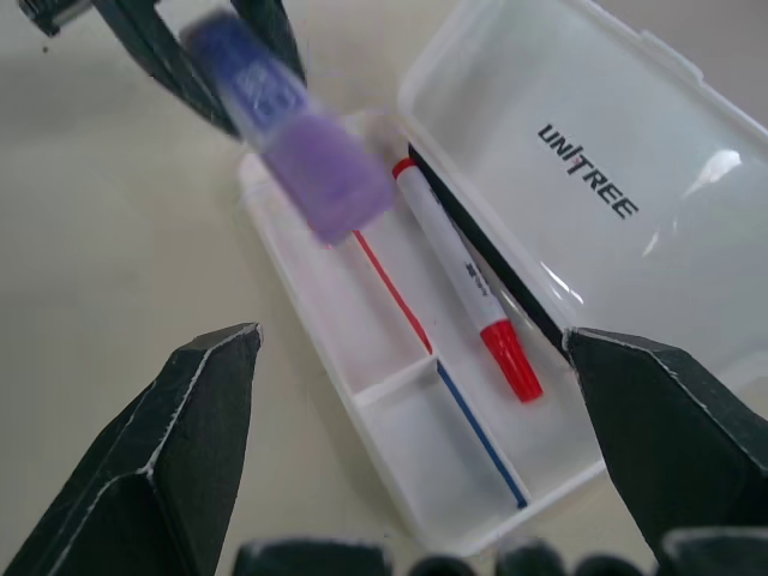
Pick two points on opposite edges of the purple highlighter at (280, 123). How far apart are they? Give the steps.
True size ≈ 2.3 cm
Edge pixels: (252, 145), (312, 99)
Apparent size = √((312 - 252)² + (145 - 99)²) = 76 px
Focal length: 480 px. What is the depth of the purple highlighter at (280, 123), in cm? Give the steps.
Depth = focal length × true size / apparent size = 480 × 2.3 / 76 = 14.5 cm
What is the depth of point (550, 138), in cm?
20.1
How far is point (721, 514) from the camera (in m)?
0.062
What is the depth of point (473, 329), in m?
0.201
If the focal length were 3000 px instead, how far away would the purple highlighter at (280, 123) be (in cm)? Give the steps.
Depth = focal length × true size / apparent size = 3000 × 2.3 / 76 = 90.8 cm
